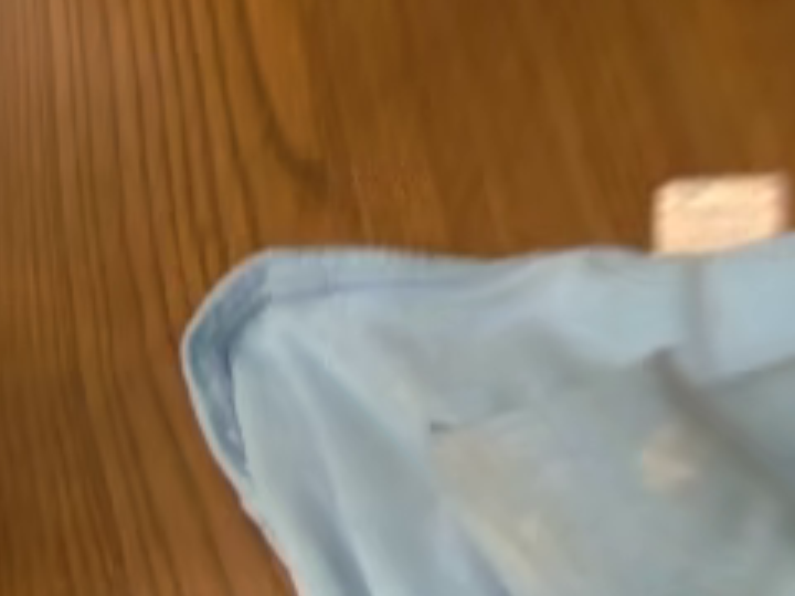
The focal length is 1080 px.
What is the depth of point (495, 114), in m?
0.273
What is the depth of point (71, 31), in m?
0.338
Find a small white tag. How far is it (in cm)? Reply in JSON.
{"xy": [720, 213], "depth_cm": 24.3}
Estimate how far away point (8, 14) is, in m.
0.351
